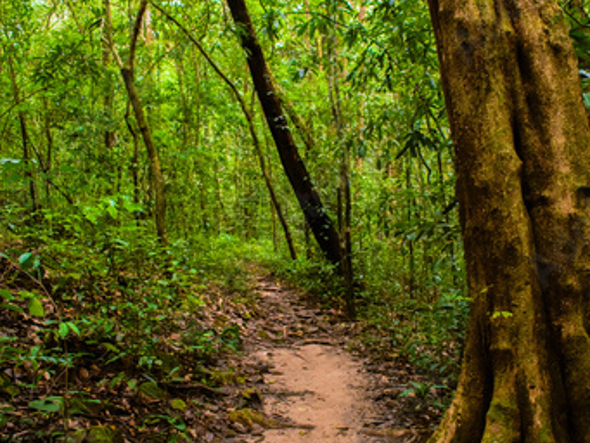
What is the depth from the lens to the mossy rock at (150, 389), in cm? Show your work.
Edge pixels: (140, 383), (164, 397)
Physical size across the line of sight ≈ 25.0 cm
Apparent size = sqrt((164 - 140)^2 + (397 - 383)^2) = 28 px
Focal length ≈ 480 px
Distance from the camera = focal length * physical size / apparent size = 480 * 25.0 / 28 = 428.6 cm
